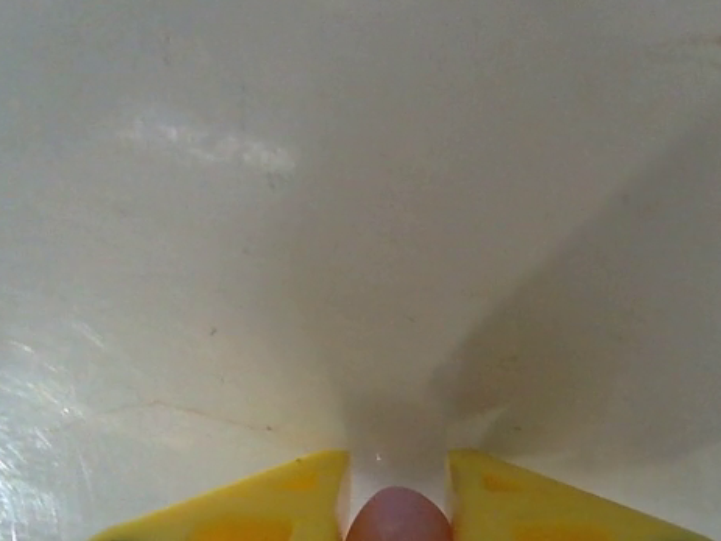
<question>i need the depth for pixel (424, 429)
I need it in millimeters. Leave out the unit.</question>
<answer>91</answer>
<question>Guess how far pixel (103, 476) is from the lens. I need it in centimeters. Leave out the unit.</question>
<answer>11.5</answer>
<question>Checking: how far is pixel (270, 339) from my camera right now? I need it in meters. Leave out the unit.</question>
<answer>0.086</answer>
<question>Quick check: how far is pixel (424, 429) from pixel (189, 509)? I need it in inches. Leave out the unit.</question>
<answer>1.4</answer>
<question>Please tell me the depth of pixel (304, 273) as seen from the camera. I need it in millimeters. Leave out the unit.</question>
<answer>79</answer>
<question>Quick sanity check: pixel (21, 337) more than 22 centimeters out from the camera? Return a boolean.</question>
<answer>False</answer>
